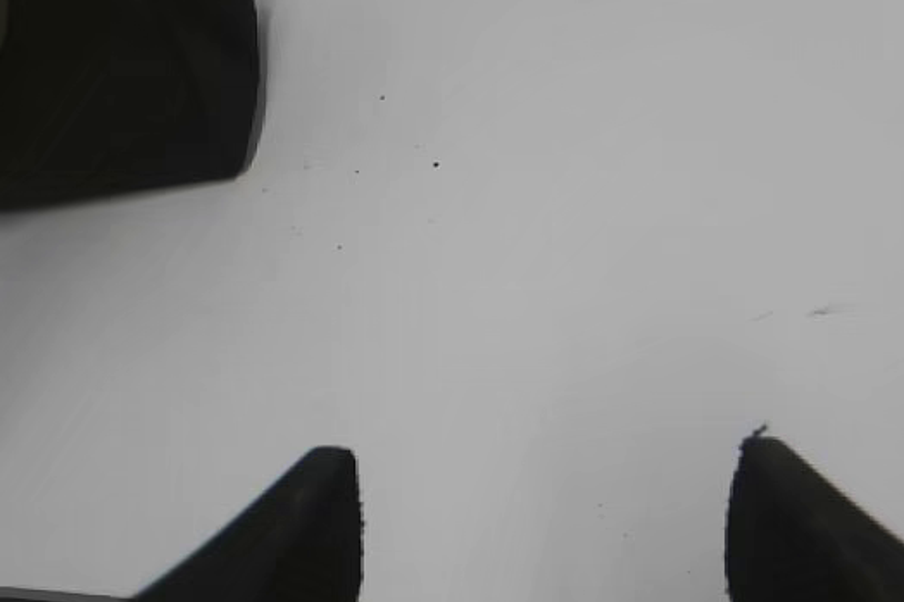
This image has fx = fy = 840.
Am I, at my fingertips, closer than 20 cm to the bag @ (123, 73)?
nope
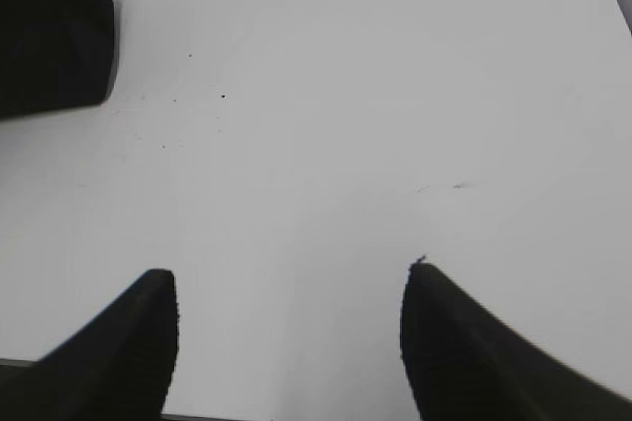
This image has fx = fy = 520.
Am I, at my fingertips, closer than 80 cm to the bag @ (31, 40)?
yep
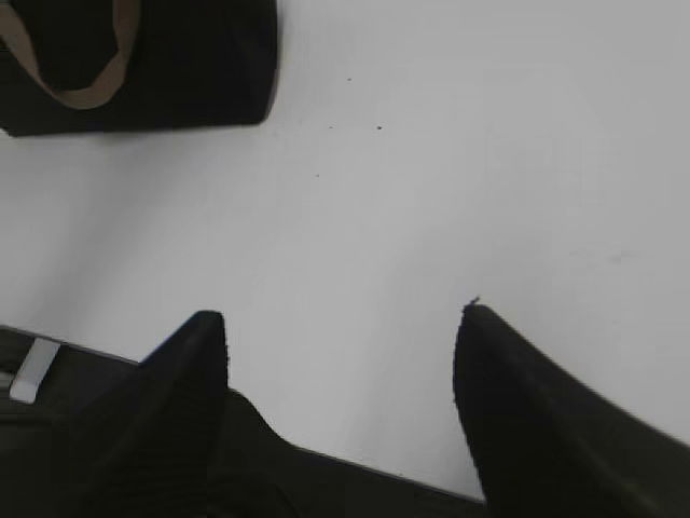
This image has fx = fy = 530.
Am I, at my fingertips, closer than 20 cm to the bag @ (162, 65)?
nope
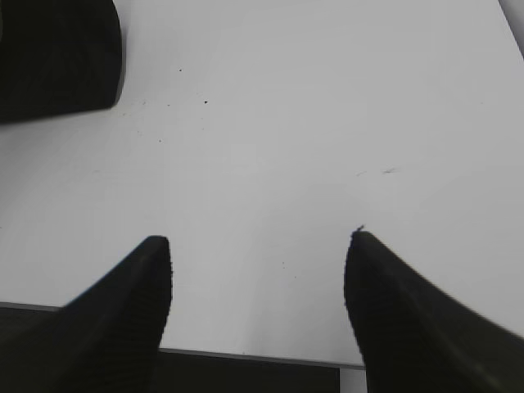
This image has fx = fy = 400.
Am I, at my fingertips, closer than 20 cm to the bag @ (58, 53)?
nope
